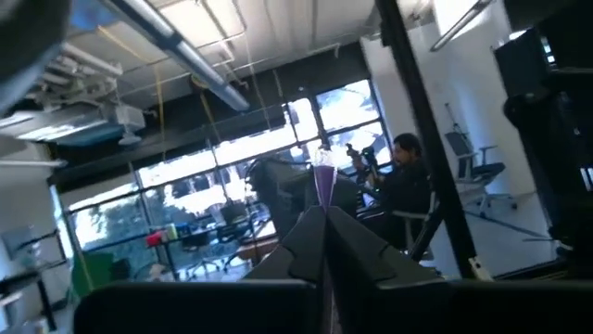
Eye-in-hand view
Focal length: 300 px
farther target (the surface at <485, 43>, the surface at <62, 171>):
the surface at <62, 171>
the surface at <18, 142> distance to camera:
4.16 meters
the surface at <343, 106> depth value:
4.30 meters
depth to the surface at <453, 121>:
3.72 meters
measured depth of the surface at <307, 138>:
4.39 meters
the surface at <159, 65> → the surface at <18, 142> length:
2.35 meters
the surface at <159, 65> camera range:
3.88 meters
